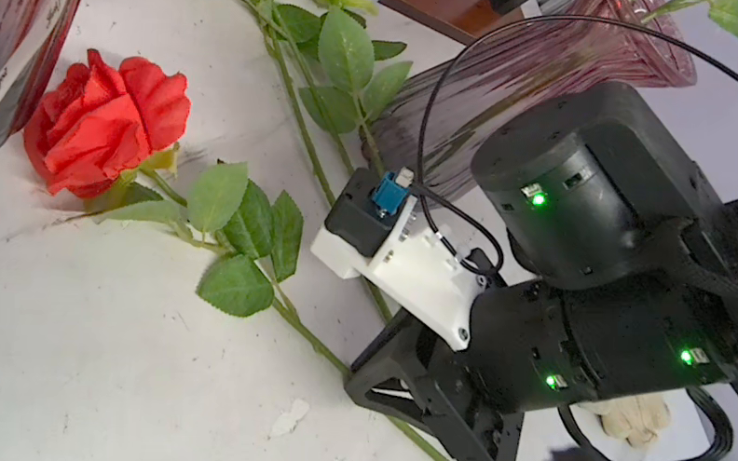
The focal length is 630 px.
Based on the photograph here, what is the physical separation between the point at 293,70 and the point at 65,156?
0.246 metres

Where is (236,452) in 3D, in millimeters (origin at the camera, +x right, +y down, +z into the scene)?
(-74, 109, 347)

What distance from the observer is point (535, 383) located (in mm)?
332

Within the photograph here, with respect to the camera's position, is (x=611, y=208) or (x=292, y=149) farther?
(x=292, y=149)

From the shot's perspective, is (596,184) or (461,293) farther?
(461,293)

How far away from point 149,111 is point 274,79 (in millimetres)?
178

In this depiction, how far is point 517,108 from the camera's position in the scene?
1.498ft

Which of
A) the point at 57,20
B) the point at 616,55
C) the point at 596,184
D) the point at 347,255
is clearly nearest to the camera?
the point at 57,20

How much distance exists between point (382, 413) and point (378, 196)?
13.6 centimetres

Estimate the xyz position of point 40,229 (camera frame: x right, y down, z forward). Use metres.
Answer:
(-0.167, 0.001, 0.297)

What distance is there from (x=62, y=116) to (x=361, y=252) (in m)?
0.165

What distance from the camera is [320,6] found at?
0.551 metres

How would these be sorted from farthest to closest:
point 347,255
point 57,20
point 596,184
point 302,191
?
1. point 302,191
2. point 347,255
3. point 596,184
4. point 57,20

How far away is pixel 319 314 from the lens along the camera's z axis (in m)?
0.426

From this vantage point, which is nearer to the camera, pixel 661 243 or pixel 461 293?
pixel 661 243

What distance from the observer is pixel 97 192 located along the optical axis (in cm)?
31.4

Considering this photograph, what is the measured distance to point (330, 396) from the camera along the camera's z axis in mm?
410

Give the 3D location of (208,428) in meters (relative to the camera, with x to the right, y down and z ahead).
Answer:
(-0.087, 0.096, 0.339)

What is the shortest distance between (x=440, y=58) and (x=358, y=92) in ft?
0.779

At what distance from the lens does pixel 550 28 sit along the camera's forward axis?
43.9 cm

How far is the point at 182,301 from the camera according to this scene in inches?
13.74

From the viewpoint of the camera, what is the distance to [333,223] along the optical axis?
0.340 metres

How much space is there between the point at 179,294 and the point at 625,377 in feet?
0.715
